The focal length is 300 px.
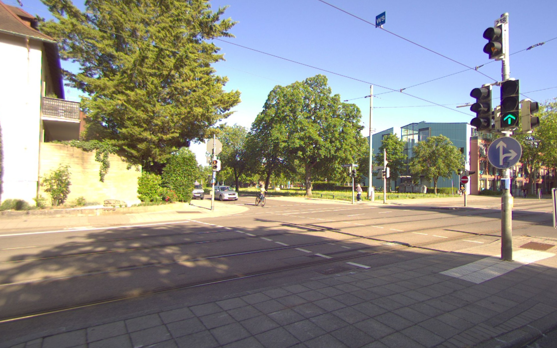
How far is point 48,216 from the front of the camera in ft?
38.4

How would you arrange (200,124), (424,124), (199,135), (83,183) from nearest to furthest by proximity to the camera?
(83,183)
(200,124)
(199,135)
(424,124)

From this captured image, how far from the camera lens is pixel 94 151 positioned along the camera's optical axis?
15.7 m

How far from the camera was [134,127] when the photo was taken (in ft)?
48.6

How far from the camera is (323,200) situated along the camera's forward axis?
27.2 meters

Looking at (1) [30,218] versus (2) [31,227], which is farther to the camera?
(1) [30,218]

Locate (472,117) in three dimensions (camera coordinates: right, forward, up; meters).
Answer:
(3.87, 5.97, 1.09)

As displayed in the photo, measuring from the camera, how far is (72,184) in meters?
15.2

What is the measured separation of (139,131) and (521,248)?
50.5ft

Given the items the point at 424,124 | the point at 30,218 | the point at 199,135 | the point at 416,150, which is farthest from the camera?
the point at 424,124

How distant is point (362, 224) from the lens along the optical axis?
10618mm

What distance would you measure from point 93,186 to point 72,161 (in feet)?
4.95

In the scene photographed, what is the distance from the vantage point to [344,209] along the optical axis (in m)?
17.6

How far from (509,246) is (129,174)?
1679cm

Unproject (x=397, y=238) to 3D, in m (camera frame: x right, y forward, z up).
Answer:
(3.18, 7.94, -1.64)

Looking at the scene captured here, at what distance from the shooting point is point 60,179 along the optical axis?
46.7 feet

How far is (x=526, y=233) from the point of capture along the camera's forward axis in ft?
29.6

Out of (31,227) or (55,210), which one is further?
(55,210)

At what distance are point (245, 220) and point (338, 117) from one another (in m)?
22.7

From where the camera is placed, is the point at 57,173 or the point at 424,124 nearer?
the point at 57,173

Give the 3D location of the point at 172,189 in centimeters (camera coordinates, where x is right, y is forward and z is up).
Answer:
(-609, 1730, -87)

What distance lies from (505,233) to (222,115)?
15423 mm

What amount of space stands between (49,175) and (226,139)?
34.6 meters
